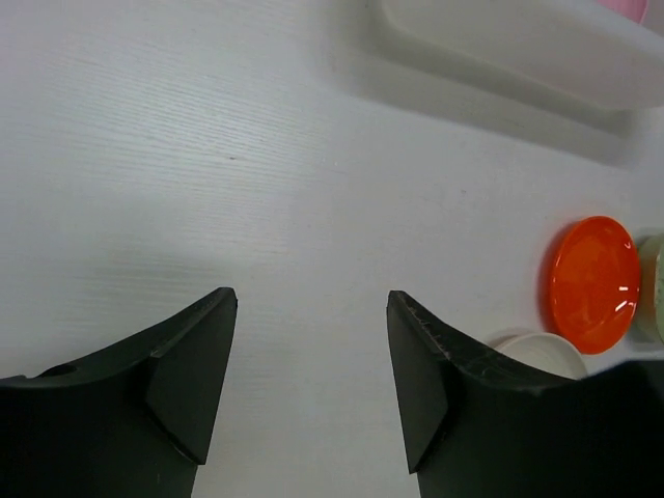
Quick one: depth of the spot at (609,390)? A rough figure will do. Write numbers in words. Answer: Four centimetres.
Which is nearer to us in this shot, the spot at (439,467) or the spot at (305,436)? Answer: The spot at (439,467).
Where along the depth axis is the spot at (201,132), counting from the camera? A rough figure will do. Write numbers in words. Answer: Twenty-seven centimetres.
